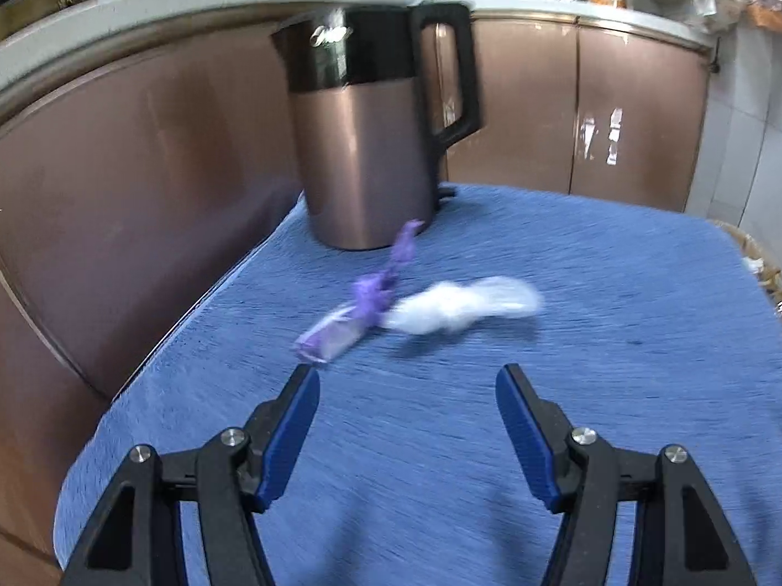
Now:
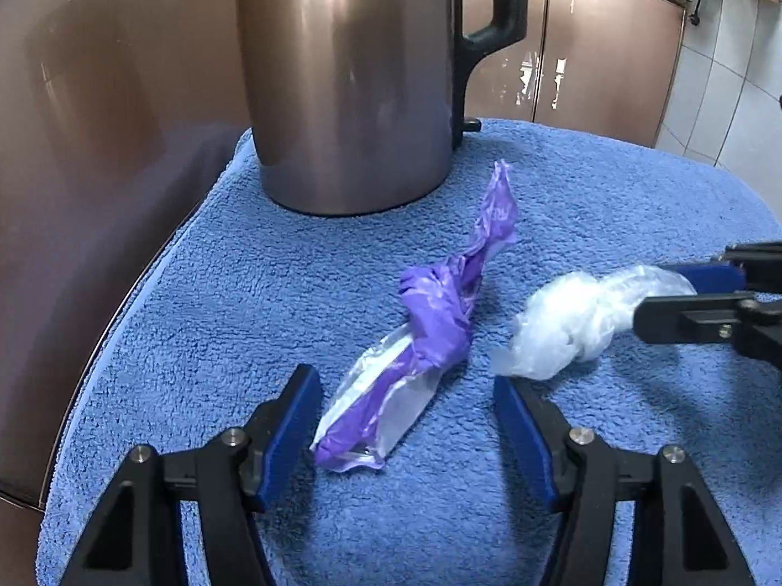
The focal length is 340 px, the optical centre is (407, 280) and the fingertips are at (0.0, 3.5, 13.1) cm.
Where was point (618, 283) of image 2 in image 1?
[476, 290]
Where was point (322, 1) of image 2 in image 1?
[338, 124]
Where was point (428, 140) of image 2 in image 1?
[407, 204]
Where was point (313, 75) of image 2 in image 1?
[335, 165]
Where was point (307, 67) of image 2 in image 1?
[332, 161]
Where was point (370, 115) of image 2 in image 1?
[369, 189]
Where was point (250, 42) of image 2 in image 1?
[301, 142]
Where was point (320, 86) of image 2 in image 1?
[340, 172]
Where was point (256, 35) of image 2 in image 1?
[305, 139]
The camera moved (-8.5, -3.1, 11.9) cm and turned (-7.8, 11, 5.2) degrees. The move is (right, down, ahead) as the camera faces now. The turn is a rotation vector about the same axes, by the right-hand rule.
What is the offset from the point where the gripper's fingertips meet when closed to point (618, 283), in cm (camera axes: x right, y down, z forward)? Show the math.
Match in image 1: (476, 290)
Lens distortion: too large to triangulate
Estimated depth ≈ 12.2 cm
Right of the camera ≈ 8.8 cm
Down from the camera ≈ 0.1 cm
Offset = (right, down, depth) - fingertips = (8.8, 0.1, 12.2) - (0.0, 3.5, 13.1) = (8.8, -3.4, -0.9) cm
Between the fingers? no
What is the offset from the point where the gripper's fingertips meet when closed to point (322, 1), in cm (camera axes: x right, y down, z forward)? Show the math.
Match in image 1: (338, 124)
Lens distortion: too large to triangulate
Estimated depth ≈ 11.6 cm
Right of the camera ≈ -4.0 cm
Down from the camera ≈ -13.1 cm
Offset = (right, down, depth) - fingertips = (-4.0, -13.1, 11.6) - (0.0, 3.5, 13.1) = (-4.0, -16.6, -1.5) cm
Between the fingers? no
